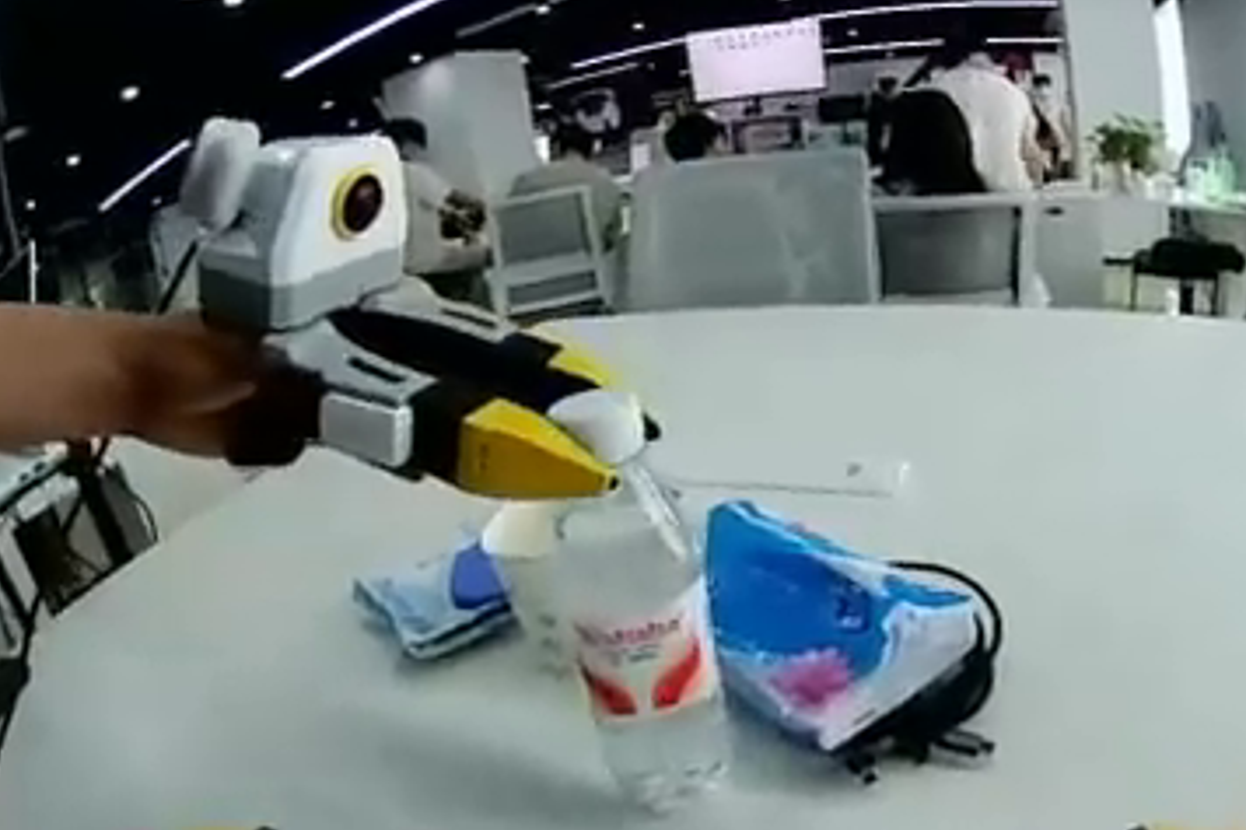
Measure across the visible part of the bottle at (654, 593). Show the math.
Actual size ≈ 5.2 cm
Edges: (568, 617), (706, 579)
Size in pixels = √((706 − 568)² + (617 − 579)²) = 143 px
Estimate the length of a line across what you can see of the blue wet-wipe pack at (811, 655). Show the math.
Actual size ≈ 8.4 cm
Edges: (781, 729), (854, 554)
Size in pixels = √((854 − 781)² + (729 − 554)²) = 190 px
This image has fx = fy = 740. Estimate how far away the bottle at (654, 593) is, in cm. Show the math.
Depth = focal length × actual size ÷ size in pixels = 740 × 5.2 ÷ 143 = 26.9 cm
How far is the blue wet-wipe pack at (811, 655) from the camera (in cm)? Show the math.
Depth = focal length × actual size ÷ size in pixels = 740 × 8.4 ÷ 190 = 32.7 cm
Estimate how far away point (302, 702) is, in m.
0.419
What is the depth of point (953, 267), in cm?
166.4
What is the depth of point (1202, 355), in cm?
74.9
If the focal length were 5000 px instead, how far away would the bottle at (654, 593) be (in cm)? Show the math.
Depth = focal length × actual size ÷ size in pixels = 5000 × 5.2 ÷ 143 = 181.8 cm
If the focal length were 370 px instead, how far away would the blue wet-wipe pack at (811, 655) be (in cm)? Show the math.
Depth = focal length × actual size ÷ size in pixels = 370 × 8.4 ÷ 190 = 16.4 cm
